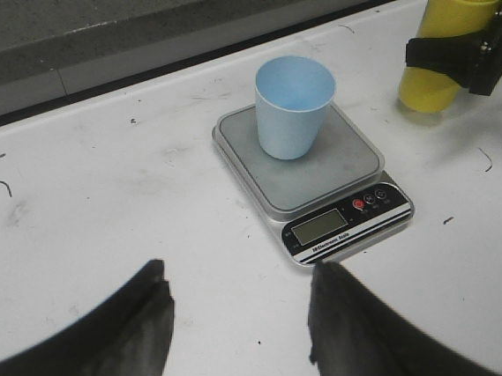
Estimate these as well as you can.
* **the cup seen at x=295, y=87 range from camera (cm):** 43.1
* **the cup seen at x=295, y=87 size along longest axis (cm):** 9.8
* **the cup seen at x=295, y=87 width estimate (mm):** 66
